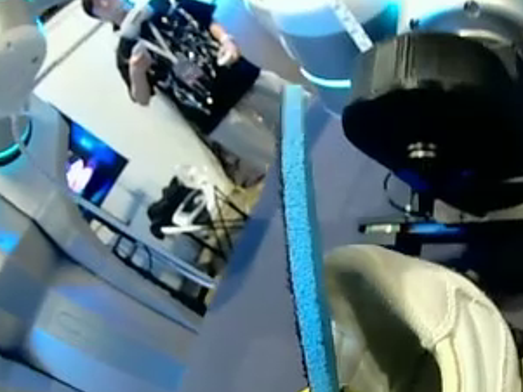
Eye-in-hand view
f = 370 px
Please identify which of the thin blue strip at (304, 245) and the point at (485, 26) is nearest the camera.

The thin blue strip at (304, 245)

How far is the point at (258, 231) from where the picture was taken? Answer in m.

0.481 m

Does the camera see the point at (440, 54) at a greater distance than the point at (251, 100)? Yes or no?

No

What's the z-distance of the point at (388, 240) from the camera? Answer in m.

0.183 m

How far is it from the thin blue strip at (304, 245) over to the point at (251, 100)? Answer in m.

1.622 m

